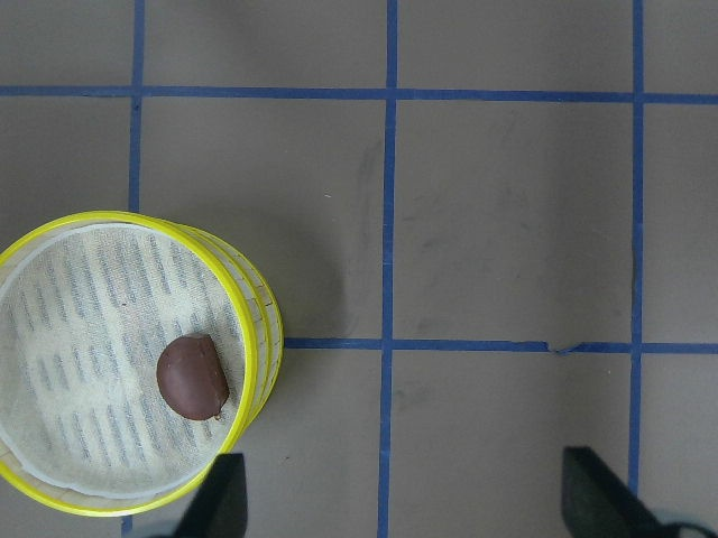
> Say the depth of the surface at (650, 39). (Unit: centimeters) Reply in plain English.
Close to 49.1 centimeters.
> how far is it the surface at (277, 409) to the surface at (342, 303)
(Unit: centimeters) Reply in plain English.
Just about 11.8 centimeters.
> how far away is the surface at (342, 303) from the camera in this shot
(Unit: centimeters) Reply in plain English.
It's 49.1 centimeters away.
